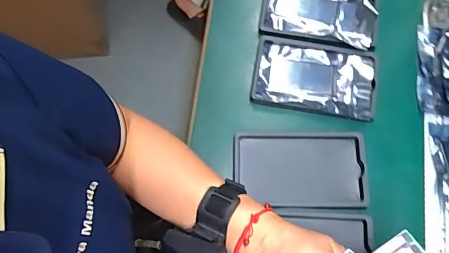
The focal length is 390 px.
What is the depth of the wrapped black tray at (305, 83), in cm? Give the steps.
Opposite edges: (253, 70), (375, 89)
True span ~ 16.2 cm
Apparent span = sqrt((375 - 253)**2 + (89 - 70)**2) = 123 px
Depth = focal length * true span / apparent span = 390 * 16.2 / 123 = 51.4 cm
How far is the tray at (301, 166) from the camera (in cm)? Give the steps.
Opposite edges: (233, 170), (366, 170)
True span ~ 16.3 cm
Apparent span = 366 - 233 = 133 px
Depth = focal length * true span / apparent span = 390 * 16.3 / 133 = 47.8 cm
